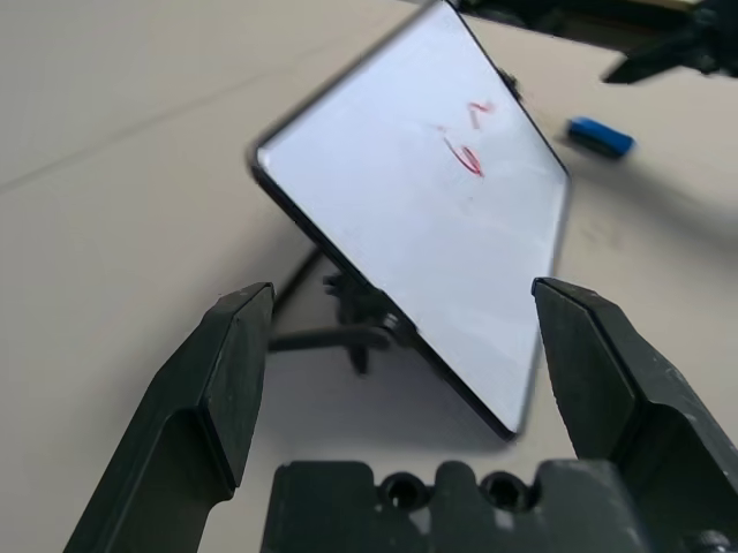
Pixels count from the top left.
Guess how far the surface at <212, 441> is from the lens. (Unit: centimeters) Roughly 7.9 centimetres.
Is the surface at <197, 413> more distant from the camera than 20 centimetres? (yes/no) no
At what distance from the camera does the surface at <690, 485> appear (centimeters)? 6.6 centimetres, roughly.
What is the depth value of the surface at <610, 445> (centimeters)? It's about 7.7 centimetres away.
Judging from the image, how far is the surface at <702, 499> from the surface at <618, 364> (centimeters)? Just about 2.4 centimetres.
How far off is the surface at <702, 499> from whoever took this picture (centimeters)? 6.4 centimetres or so.
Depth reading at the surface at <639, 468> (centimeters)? Maybe 7.4 centimetres.
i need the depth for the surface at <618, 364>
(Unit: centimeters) I'd estimate 8.2 centimetres.
